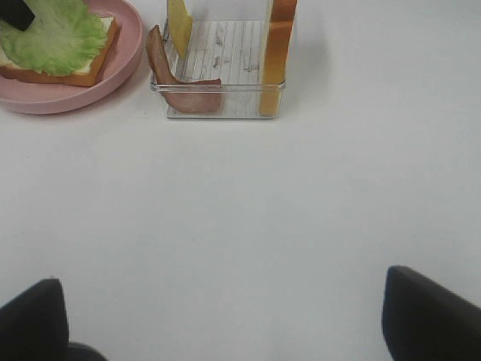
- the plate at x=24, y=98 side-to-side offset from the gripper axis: 20.5cm left
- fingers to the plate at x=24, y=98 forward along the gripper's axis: 38.4cm
